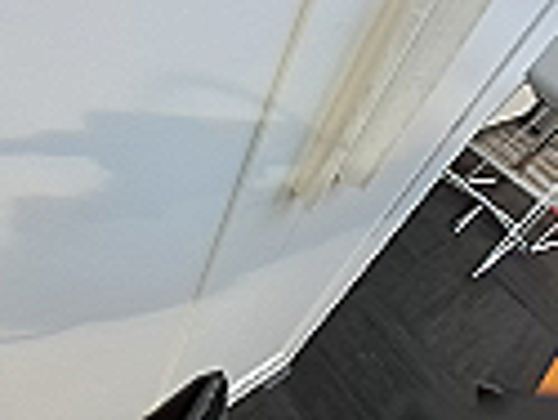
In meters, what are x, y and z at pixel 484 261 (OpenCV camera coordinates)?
(0.974, 0.245, 1.894)

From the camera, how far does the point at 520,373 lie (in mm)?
1480

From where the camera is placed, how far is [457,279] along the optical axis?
5.744 ft

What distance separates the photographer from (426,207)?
206.4 cm

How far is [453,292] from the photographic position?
1.68 meters

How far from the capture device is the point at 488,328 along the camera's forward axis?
159.5 cm

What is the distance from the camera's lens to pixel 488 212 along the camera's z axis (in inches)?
87.71

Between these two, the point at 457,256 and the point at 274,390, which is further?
the point at 457,256

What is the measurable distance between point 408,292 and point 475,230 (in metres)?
0.72

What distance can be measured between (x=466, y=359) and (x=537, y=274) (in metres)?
0.81

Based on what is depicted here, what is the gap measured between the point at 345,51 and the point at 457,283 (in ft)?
5.50

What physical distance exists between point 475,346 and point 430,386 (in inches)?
12.14

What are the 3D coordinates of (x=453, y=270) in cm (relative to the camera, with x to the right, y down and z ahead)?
(77.7, 27.0, 178.2)

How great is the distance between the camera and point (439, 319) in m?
1.55

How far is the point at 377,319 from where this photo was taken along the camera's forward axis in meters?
1.45

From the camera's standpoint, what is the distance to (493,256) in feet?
6.32

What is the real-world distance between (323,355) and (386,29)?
46.27 inches

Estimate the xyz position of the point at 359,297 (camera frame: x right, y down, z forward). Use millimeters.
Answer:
(303, 329, 1504)

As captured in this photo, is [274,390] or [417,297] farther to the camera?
[417,297]

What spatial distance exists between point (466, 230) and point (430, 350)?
842mm
